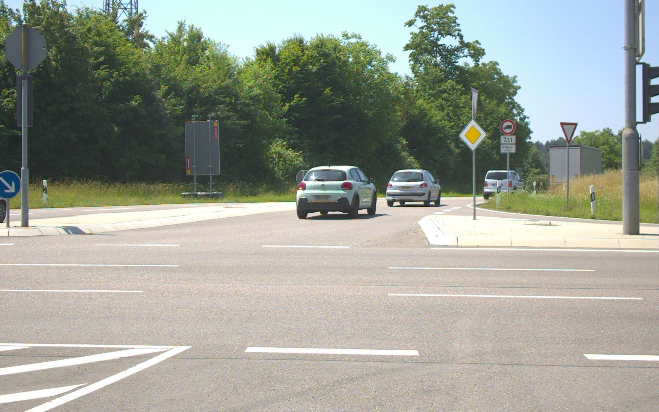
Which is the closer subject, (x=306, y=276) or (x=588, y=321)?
(x=588, y=321)

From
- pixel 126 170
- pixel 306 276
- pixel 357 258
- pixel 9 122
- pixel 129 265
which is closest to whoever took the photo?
pixel 306 276

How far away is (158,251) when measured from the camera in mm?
20413

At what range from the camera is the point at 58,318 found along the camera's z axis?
1222 cm

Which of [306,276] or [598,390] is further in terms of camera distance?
[306,276]

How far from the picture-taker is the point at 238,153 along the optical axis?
72373mm

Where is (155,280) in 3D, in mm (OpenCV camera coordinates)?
(-2355, 1073, 16090)

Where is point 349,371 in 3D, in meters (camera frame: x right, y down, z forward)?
(0.18, 1.34, 9.36)

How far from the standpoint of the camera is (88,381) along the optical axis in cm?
878

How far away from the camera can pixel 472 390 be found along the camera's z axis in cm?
858

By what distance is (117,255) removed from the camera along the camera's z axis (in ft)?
64.5

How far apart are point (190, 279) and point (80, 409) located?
8.27m

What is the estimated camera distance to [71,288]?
15003 mm

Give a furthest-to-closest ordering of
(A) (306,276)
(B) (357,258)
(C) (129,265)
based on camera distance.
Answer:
(B) (357,258)
(C) (129,265)
(A) (306,276)

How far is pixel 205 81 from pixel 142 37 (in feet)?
16.0

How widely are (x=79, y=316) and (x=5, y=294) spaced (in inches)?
89.9

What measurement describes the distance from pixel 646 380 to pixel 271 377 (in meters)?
2.93

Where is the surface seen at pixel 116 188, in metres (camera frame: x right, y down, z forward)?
(-9.52, -0.61, 53.12)

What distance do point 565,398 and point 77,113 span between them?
53.7m

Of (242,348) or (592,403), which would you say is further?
(242,348)

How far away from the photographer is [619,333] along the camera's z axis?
1151 centimetres

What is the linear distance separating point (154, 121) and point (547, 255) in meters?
44.9

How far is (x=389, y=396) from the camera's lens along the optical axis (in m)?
8.41
